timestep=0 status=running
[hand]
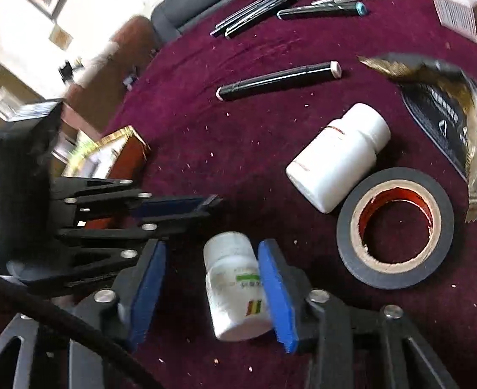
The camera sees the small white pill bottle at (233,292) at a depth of 11.6 cm.
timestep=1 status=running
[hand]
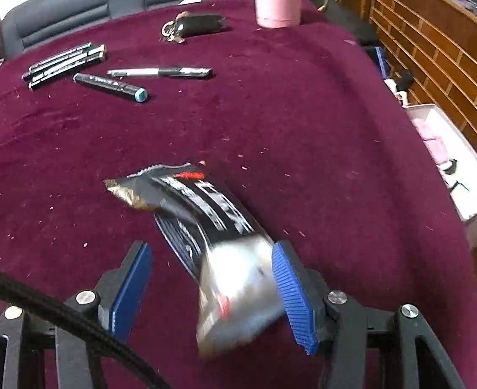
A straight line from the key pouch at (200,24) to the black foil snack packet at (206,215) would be 31.5 cm long.
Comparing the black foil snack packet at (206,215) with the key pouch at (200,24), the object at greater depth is the key pouch.
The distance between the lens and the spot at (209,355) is 13.1 cm.
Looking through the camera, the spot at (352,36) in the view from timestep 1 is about 31.5 cm away.
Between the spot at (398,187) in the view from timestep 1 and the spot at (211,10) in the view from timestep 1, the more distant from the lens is the spot at (211,10) in the view from timestep 1.
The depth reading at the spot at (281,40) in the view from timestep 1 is 30.9 cm.
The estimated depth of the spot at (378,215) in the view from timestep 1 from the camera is 17.2 cm.
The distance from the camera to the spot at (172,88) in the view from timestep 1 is 26.4 cm.
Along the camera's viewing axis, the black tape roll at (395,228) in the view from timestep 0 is 12.0 cm out.
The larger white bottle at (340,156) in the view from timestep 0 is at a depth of 13.0 cm.
